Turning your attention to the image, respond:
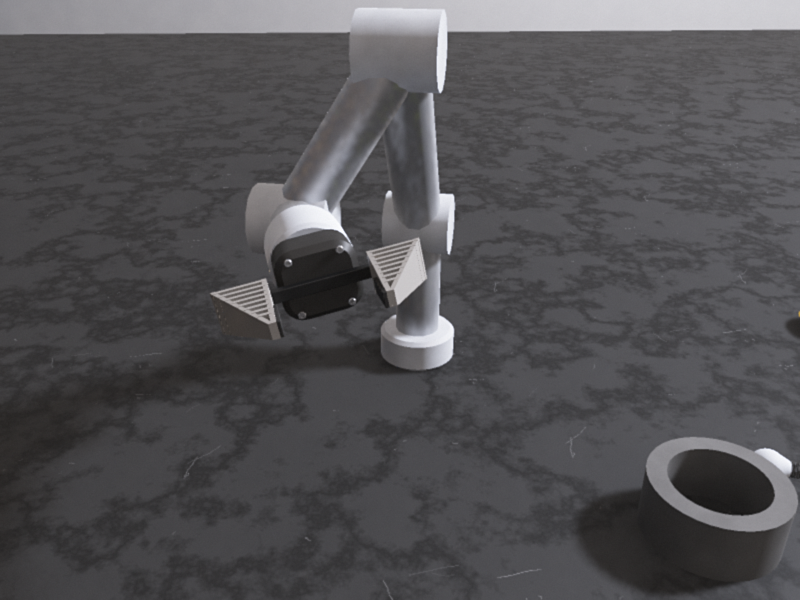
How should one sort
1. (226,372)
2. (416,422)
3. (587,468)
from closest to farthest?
(587,468) < (416,422) < (226,372)

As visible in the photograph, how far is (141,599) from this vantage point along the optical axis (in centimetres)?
51.4

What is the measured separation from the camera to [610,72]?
2497 mm

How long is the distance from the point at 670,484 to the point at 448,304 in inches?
16.58

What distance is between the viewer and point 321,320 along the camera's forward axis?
0.89 meters

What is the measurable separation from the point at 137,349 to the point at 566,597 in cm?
53.4

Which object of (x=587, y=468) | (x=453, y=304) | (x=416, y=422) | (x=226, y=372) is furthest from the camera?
(x=453, y=304)

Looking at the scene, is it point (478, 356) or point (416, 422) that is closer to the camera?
point (416, 422)

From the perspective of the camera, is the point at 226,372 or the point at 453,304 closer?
the point at 226,372

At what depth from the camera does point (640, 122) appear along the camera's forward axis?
1.83m

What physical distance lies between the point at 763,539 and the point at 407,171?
39.7cm

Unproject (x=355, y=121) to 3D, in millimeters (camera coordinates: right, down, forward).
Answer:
(-34, -137, 565)

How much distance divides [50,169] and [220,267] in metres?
0.64

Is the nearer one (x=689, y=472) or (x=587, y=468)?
(x=689, y=472)

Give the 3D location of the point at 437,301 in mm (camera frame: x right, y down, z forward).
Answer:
(40, 2, 776)

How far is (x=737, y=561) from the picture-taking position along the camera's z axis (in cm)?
52.1

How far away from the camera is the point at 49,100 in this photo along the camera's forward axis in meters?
2.04

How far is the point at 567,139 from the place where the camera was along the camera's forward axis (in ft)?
5.50

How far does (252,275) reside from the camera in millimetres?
1002

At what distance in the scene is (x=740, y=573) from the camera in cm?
52.6

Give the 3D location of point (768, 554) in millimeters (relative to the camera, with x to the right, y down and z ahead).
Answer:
(262, 181, 524)

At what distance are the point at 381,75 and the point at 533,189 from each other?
0.84 meters

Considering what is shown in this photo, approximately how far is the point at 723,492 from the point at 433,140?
1.241ft
